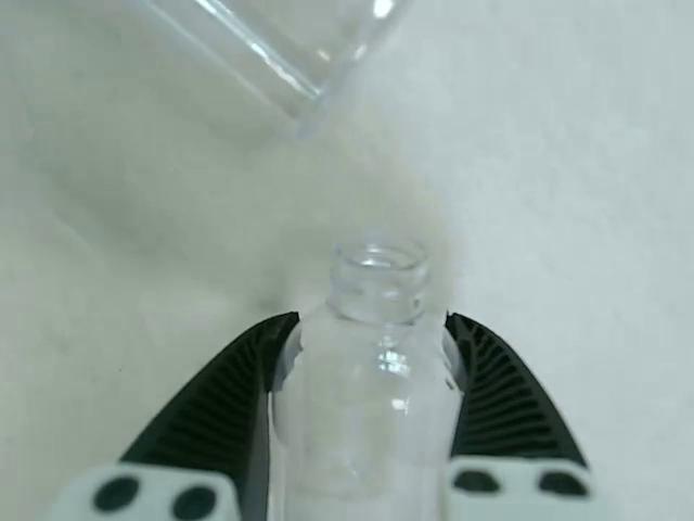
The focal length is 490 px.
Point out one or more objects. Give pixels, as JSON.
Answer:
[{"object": "open bottle", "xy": [369, 402]}]

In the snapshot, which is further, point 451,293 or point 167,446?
point 451,293

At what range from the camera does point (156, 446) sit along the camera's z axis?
0.082 metres

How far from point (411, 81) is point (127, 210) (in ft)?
0.236

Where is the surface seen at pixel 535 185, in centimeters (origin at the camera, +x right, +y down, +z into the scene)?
(4.1, -1.7, 11.2)

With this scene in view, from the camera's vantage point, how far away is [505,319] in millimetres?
126

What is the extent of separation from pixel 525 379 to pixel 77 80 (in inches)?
4.45

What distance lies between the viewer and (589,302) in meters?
0.124

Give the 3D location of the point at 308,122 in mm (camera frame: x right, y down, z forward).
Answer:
(-10, -30, 107)

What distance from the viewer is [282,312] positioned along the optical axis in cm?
12.7

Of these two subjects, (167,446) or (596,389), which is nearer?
(167,446)

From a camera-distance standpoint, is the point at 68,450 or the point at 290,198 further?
the point at 68,450

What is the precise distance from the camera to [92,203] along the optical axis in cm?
11.6

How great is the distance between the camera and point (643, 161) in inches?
4.32

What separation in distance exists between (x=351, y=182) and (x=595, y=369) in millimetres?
83

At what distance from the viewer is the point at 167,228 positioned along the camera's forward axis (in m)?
0.118

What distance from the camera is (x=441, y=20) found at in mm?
99

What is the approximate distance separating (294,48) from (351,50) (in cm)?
1.2
